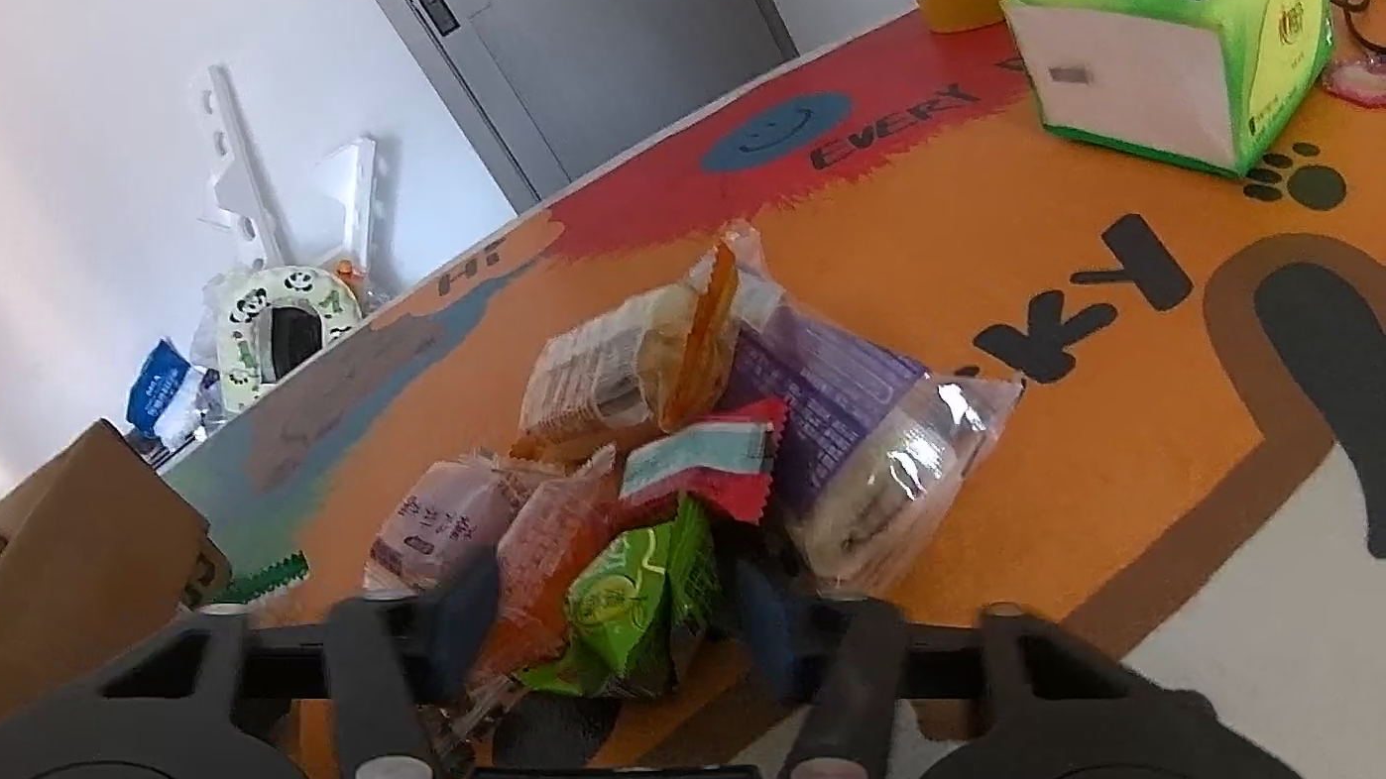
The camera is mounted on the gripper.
Keeping the cardboard box seen at column 83, row 562 where it is, which way must the tissue box seen at column 1190, row 65 be moved to reach it, right or left?
Answer:
left
With the gripper fingers opening to 40 mm, is the green plum candy packet too wide to fit between them? Reply YES or NO.
Answer:
NO
Quick one: in the image, is the green plum candy packet right of the cardboard box seen at column 83, row 562 or left of it?
Answer:
right
If the cardboard box seen at column 83, row 562 were pushed to the green plum candy packet, would it move closer to the viewer or farther from the viewer?
Answer:
closer
Using the cardboard box seen at column 83, row 562 as the origin, is the tissue box seen at column 1190, row 65 up or down along the image's vertical axis?
Answer:
up
Assuming the green plum candy packet stays put, should the tissue box seen at column 1190, row 65 be carried down or up in the picture to reach it?
Answer:
down
